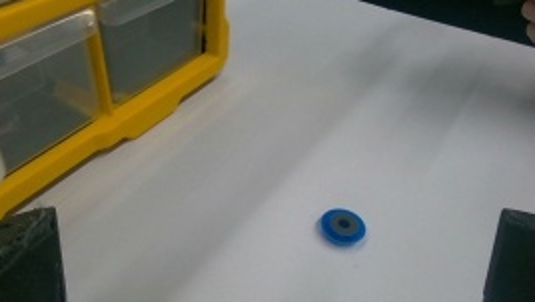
(1) how wide the blue disc is?
Solution: 27 millimeters
(2) How far is it from the organizer @ 34,77 over to the blue disc @ 342,225?
Solution: 211 millimeters
(3) Tell me the distance from the camera to the blue disc.
Solution: 283 millimeters
